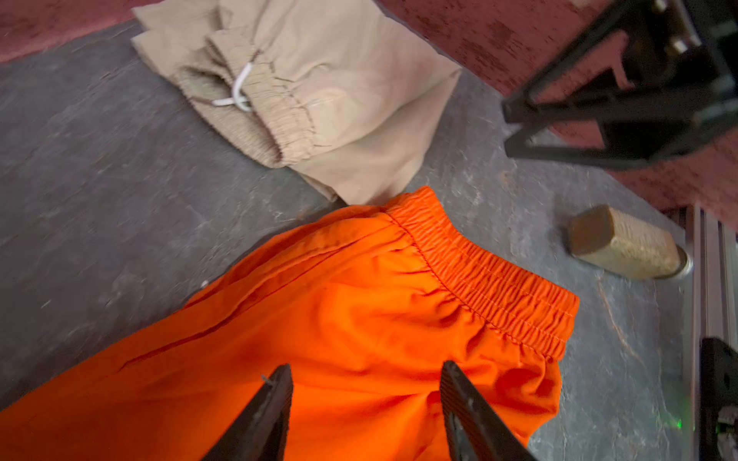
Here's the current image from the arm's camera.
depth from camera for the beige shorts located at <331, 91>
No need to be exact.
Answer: It's roughly 10 in from the lens.
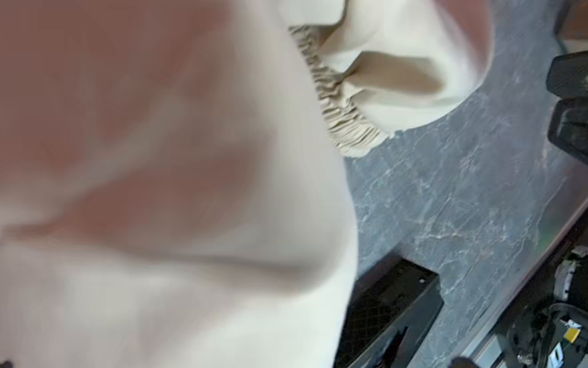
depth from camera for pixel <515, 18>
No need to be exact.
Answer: It's roughly 15 in from the lens.
